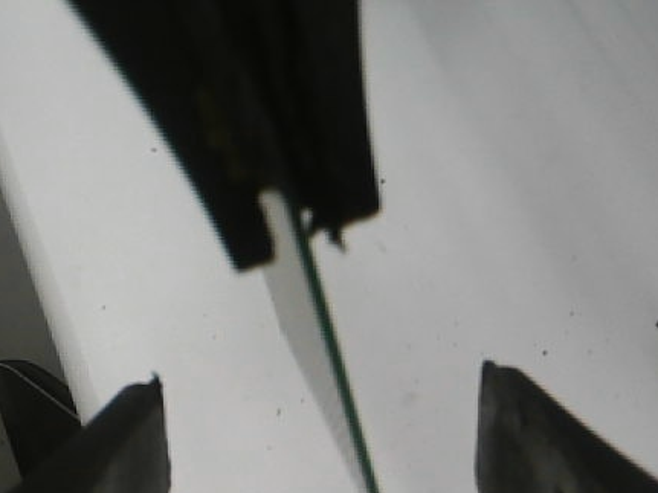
Q1. Estimate how far the spot at pixel (57, 299) lies from the spot at pixel (313, 183) in the physical scene. Tell me briefly.
A1. About 228 mm, straight-line.

Q2. Which of the spot at pixel (57, 299) or the spot at pixel (313, 183) is the shorter distance from the camera? Tell me briefly.
A2. It's the spot at pixel (313, 183).

Q3. Depth of the spot at pixel (632, 240) minus depth of the spot at pixel (78, 483)? Tell me briefly.
A3. About 231 mm further away.

